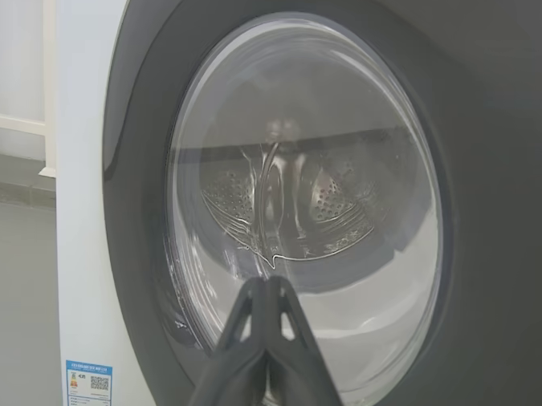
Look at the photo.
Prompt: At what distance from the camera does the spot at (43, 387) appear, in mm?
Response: Around 671mm.

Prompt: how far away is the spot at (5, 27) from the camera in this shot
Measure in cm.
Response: Maybe 112.8cm.

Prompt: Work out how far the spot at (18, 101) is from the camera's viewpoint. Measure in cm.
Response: 121.6cm.

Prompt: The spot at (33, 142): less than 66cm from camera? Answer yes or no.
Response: no

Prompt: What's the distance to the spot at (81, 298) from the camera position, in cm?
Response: It's roughly 52.3cm from the lens.

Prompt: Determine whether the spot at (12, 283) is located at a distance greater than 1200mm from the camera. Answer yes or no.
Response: no

